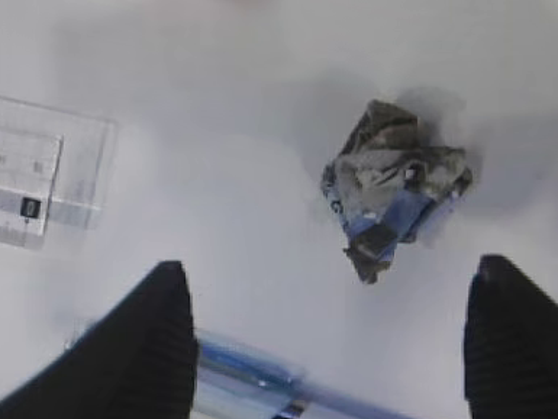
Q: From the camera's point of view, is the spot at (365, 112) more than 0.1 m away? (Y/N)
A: Y
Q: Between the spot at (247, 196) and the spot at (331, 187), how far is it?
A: 0.025 m
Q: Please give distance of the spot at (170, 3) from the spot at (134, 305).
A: 0.108 m
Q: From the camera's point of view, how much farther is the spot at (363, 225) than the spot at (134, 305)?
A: 0.067 m
